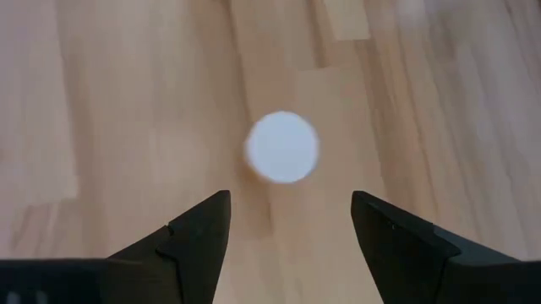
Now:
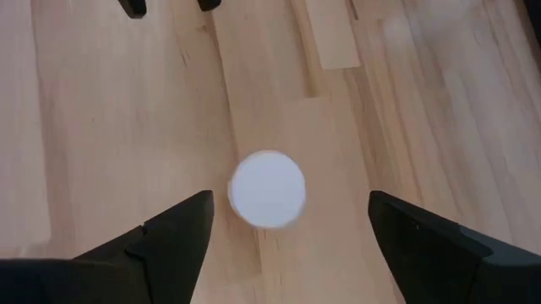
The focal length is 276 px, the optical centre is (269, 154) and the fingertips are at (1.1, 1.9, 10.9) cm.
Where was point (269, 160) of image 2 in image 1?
[283, 118]
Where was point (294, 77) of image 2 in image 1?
[306, 47]
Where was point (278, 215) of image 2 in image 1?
[292, 170]
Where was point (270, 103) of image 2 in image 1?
[283, 71]
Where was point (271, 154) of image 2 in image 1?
[285, 114]
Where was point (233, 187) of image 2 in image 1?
[250, 144]
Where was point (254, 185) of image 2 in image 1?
[271, 141]
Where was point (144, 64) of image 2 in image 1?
[160, 31]
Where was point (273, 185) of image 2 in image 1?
[288, 142]
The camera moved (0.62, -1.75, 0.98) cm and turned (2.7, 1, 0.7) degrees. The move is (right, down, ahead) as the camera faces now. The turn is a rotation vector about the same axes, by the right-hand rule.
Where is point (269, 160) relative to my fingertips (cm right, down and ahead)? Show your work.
In image 1: (283, 118)
Lens distortion: small
Without the rotation = (283, 118) rotated by (-2.7, -1, -0.7) degrees = (278, 131)
Disparity in y = 131 - 160 = -29 px
Pixels from centre = 131 - 154 = -23 px
Depth = (focal length * move down - pixels from centre * move ahead) / disparity = (276 * (-1.75) - (-23) * 0.98) / (-29) = (-483 - (-22.54)) / (-29) = -460.46 / (-29) = 15.9 cm
Right of the camera = (x - centre x) * depth / focal length = (269 - 269) * 15.9 / 276 = 0.0 cm
Down from the camera = (y - centre y) * depth / focal length = (160 - 154) * 15.9 / 276 = 0.3 cm
From the fingertips = (right, down, depth) - fingertips = (0.0, 0.3, 15.9) - (1.1, 1.9, 10.9) = (-1.1, -1.6, 5.0) cm
If I closed now, would that point be between the fingertips? no
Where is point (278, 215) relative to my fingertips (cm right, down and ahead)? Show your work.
In image 1: (292, 170)
Lens distortion: small
Without the rotation = (292, 170) rotated by (-2.7, -1, -0.7) degrees = (288, 183)
Disparity in y = 183 - 215 = -32 px
Pixels from centre = 183 - 154 = 29 px
Depth = (focal length * move down - pixels from centre * move ahead) / disparity = (276 * (-1.75) - 29 * 0.98) / (-32) = (-483 - 28.42) / (-32) = -511.42 / (-32) = 16.0 cm
Right of the camera = (x - centre x) * depth / focal length = (278 - 269) * 16.0 / 276 = 0.5 cm
Down from the camera = (y - centre y) * depth / focal length = (215 - 154) * 16.0 / 276 = 3.5 cm
From the fingertips = (right, down, depth) - fingertips = (0.5, 3.5, 16.0) - (1.1, 1.9, 10.9) = (-0.6, 1.6, 5.1) cm
If I closed now, would that point be between the fingertips? no
